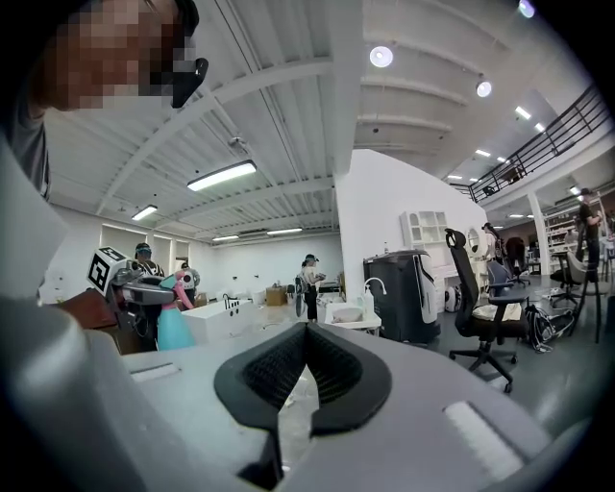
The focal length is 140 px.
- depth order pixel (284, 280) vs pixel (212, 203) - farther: Pixel (284, 280).
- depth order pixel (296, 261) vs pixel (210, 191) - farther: Pixel (296, 261).
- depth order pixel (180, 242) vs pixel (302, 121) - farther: Pixel (180, 242).
